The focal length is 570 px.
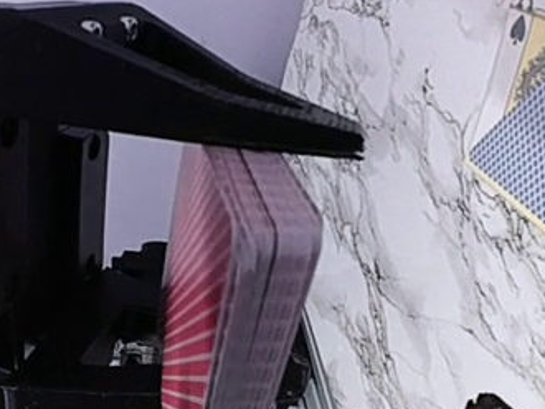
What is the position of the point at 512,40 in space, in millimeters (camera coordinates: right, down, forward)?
(93, -62, 200)

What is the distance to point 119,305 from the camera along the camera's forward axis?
16.9cm

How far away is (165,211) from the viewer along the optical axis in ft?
2.245

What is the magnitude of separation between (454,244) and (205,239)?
19.7 centimetres

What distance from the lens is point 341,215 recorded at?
40.2 centimetres

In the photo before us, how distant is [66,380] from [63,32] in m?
0.085

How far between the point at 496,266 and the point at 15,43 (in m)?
0.210

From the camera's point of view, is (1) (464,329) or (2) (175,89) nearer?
(2) (175,89)

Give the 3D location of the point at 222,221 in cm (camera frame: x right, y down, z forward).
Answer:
(-0.7, 0.3, 8.5)

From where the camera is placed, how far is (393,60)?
1.109 ft

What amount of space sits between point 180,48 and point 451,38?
0.187 m

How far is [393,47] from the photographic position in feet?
1.113

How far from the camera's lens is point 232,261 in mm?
74

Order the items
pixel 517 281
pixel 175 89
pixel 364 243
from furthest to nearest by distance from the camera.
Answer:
pixel 364 243
pixel 517 281
pixel 175 89

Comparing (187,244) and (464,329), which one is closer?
(187,244)

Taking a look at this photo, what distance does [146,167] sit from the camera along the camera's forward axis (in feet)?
2.105

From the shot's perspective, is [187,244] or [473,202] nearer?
[187,244]

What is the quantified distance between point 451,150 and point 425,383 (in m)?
0.120

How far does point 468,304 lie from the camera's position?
0.827 ft

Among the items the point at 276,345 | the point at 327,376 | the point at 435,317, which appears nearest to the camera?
the point at 276,345

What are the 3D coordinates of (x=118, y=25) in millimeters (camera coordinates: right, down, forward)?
(-36, -41, 124)

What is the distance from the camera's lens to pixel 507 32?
0.204 metres

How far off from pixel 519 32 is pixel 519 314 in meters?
0.113
